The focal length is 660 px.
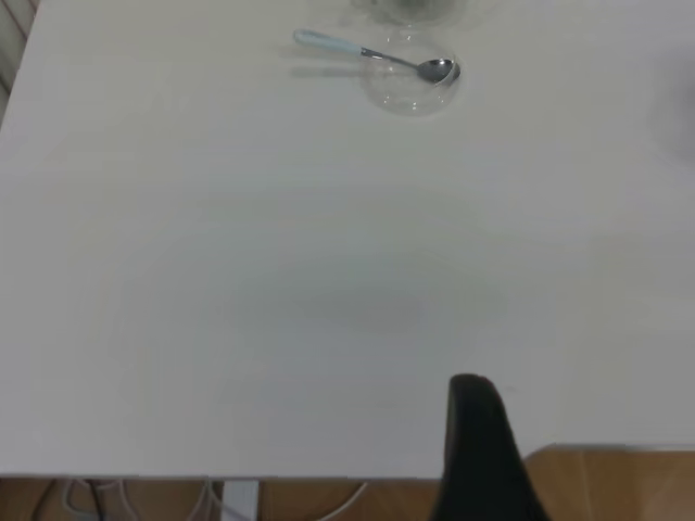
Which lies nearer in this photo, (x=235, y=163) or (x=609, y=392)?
(x=609, y=392)

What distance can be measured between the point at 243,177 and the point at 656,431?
361 millimetres

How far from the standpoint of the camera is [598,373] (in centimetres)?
47.4

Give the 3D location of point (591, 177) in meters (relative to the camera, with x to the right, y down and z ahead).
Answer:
(0.193, -0.074, 0.547)

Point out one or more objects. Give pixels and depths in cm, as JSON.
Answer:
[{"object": "spoon", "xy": [370, 51], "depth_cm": 60.5}]

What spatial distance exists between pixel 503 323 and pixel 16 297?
362mm

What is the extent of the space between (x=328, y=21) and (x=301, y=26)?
0.026 m

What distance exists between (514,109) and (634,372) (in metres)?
0.244

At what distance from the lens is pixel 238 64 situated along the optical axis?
60.1 centimetres

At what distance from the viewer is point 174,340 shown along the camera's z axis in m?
0.486

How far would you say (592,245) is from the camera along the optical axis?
1.701 feet

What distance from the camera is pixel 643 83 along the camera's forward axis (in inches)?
23.22

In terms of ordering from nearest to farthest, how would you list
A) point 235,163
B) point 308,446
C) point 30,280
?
point 308,446 < point 30,280 < point 235,163

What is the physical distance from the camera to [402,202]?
0.537 metres

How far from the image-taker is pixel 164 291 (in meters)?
0.503

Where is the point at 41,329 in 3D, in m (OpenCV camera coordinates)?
(-0.228, 0.045, 0.490)

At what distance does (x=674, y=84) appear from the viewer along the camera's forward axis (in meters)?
0.590

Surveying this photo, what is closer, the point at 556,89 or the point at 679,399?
the point at 679,399
